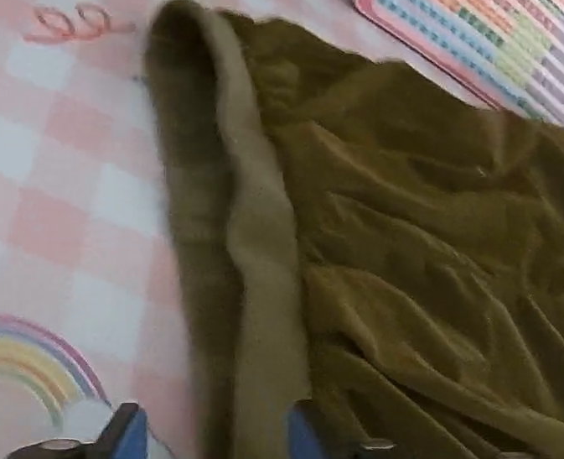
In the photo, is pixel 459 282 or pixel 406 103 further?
pixel 406 103

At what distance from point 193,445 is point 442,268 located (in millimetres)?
157

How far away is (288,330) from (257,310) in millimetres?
13

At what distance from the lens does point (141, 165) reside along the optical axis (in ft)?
0.816

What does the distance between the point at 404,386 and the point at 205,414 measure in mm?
84

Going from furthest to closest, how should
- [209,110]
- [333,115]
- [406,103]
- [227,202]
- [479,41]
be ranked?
[479,41] > [406,103] > [333,115] > [209,110] > [227,202]

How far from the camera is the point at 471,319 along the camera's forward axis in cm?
28.7

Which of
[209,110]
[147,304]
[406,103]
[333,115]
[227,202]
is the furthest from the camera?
[406,103]

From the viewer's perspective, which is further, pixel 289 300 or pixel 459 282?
pixel 459 282

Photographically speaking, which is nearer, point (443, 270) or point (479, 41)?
point (443, 270)

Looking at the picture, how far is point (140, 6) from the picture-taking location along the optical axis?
1.023ft

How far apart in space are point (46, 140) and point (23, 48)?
0.169 ft

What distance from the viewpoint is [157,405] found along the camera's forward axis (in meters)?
0.195

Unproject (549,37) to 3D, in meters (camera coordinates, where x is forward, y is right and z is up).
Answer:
(0.546, 0.259, 0.185)

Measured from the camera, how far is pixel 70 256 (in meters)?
0.205

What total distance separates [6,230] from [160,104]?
0.343 feet

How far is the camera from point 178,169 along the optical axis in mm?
255

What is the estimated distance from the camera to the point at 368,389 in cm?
22.0

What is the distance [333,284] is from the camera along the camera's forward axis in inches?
9.53

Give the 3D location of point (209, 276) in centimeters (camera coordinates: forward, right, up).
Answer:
(23.2, -2.7, -1.7)

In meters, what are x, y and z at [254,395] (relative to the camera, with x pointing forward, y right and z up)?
(0.195, -0.008, -0.053)

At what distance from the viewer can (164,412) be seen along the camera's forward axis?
194 mm

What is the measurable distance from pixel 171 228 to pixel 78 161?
4.4cm
